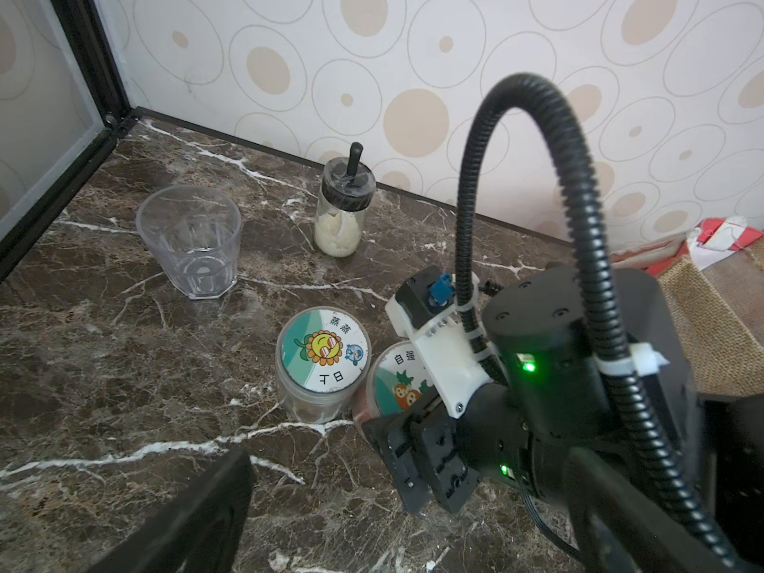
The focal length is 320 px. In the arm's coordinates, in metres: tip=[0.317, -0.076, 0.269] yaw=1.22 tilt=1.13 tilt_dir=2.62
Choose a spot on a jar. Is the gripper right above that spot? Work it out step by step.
Jar: pixel (323, 341)
Spot straight below the gripper: (310, 514)
Gap right in the image ~ -0.019 m, ignoring height (the point only appears right of the landing spot because of the viewpoint)
Gap up in the image ~ 0.118 m
Image right, in the arm's axes = (cos(yaw), sin(yaw)) = (cos(1.22), sin(1.22)) = (0.344, 0.939)
Image up, in the arm's axes = (-sin(yaw), cos(yaw)) = (-0.939, 0.344)
Move = gap right * image right + gap up * image up = -0.019 * (0.344, 0.939) + 0.118 * (-0.939, 0.344) = (-0.117, 0.023) m
Goal = tip + move = (0.317, -0.076) + (-0.117, 0.023) = (0.200, -0.053) m
Distance to move = sqrt((-0.117)**2 + 0.023**2) = 0.119 m
Lined up (within 0.02 m)? 0.119 >= 0.02, so no
